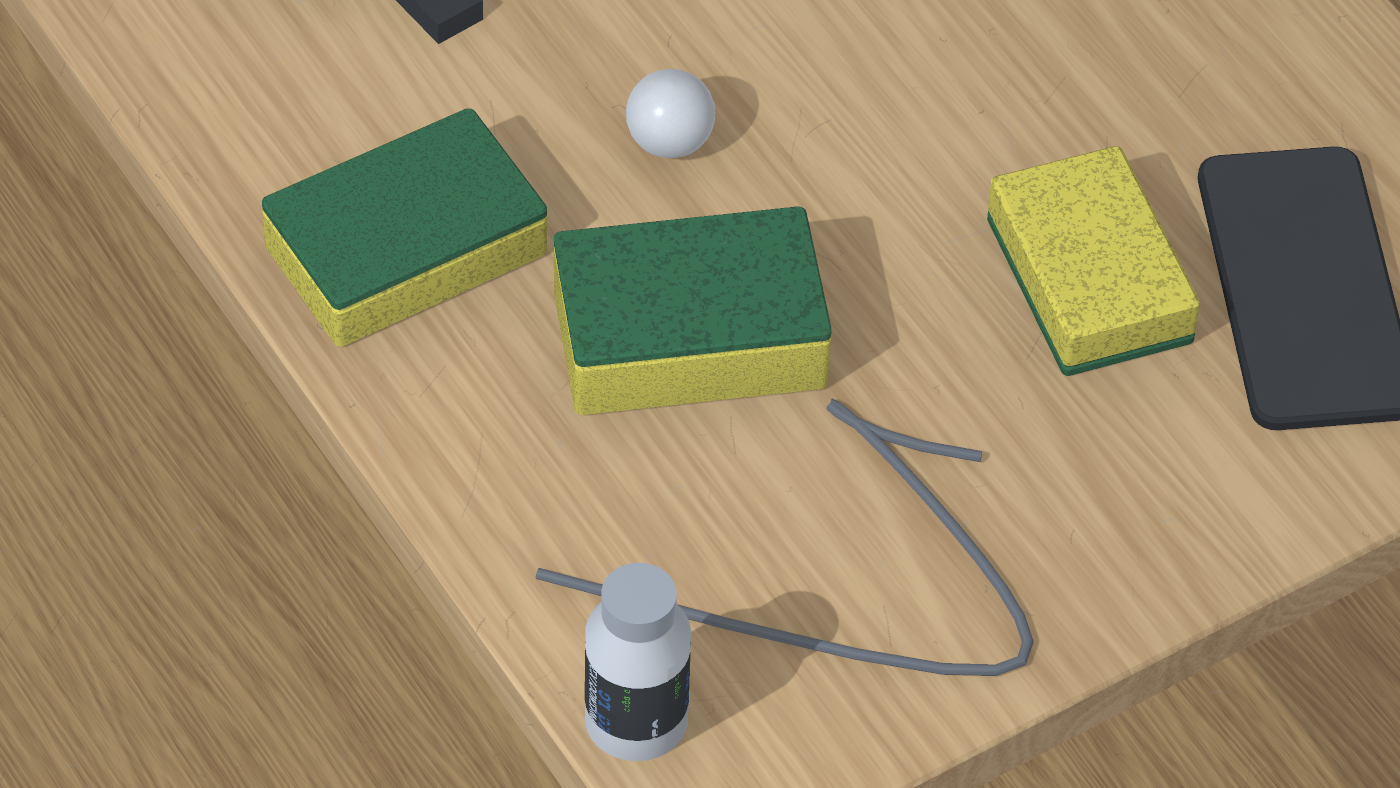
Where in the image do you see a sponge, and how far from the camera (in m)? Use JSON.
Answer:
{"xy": [404, 226], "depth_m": 2.237}

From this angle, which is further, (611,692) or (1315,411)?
(1315,411)

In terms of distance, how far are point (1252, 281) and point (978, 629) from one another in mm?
222

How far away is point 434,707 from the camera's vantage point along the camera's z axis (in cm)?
310.2

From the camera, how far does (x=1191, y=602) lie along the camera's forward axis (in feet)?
7.099

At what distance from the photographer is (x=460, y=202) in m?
2.246

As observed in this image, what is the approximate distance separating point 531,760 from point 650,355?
3.035ft

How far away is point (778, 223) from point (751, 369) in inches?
2.72

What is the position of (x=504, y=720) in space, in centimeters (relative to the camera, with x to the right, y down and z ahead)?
(-11.8, 19.6, 309.7)

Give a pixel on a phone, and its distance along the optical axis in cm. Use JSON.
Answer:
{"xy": [1304, 286], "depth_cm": 225.9}

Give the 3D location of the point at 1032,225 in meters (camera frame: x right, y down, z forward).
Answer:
(0.145, -0.074, 2.249)

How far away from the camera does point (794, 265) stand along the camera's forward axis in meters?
2.218

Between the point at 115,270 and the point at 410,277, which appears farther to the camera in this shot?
the point at 115,270

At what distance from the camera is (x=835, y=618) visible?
2155 mm

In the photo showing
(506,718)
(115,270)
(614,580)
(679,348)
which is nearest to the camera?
(614,580)

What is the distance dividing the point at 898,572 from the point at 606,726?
0.507 feet

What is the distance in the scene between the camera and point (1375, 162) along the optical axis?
7.592 ft

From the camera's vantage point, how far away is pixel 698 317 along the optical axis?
220.0 cm

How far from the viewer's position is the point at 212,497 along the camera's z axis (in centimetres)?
319.4
